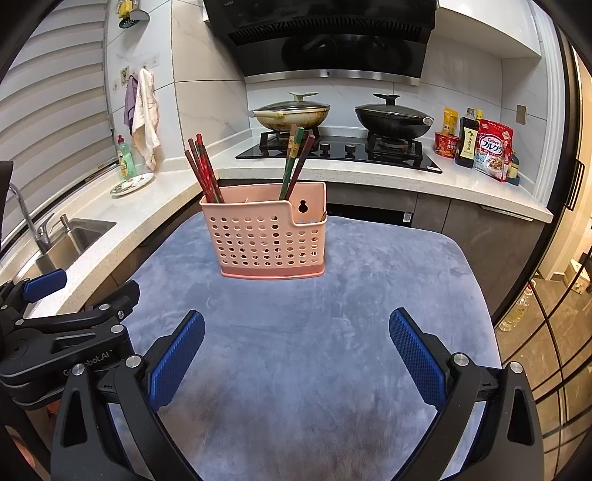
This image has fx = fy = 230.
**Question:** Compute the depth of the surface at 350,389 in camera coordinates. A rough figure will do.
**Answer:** Around 24cm

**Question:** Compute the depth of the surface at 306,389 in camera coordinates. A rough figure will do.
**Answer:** Around 24cm

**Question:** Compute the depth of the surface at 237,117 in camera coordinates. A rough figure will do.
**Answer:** Around 105cm

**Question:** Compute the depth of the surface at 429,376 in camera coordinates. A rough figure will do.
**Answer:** Around 7cm

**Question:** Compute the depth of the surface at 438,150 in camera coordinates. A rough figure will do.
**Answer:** Around 88cm

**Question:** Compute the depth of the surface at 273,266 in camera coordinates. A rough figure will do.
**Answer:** Around 38cm

